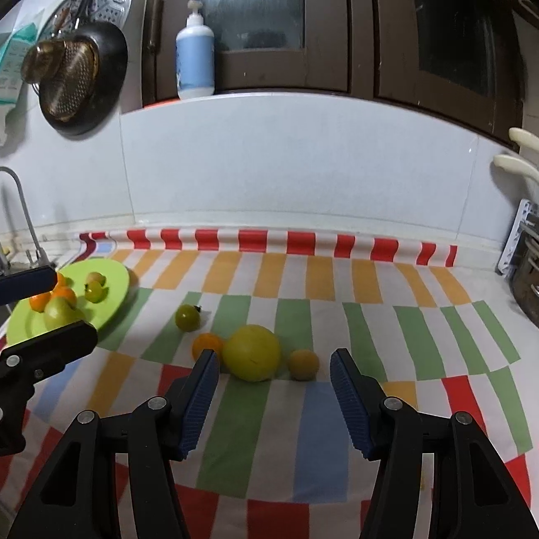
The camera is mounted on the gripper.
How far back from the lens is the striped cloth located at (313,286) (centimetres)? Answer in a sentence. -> The distance from the camera to the striped cloth located at (313,286) is 33.1cm.
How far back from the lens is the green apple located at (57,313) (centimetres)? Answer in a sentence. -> The distance from the camera to the green apple located at (57,313) is 21.1cm.
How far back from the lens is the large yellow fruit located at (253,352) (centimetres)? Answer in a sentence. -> The distance from the camera to the large yellow fruit located at (253,352) is 19.7cm.
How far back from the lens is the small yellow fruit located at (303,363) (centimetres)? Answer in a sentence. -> The distance from the camera to the small yellow fruit located at (303,363) is 21.1cm.
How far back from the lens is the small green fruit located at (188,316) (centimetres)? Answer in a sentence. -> The distance from the camera to the small green fruit located at (188,316) is 25.6cm.
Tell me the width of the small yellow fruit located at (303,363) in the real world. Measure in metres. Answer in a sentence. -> To grasp the small yellow fruit located at (303,363), the gripper must open about 0.027m.
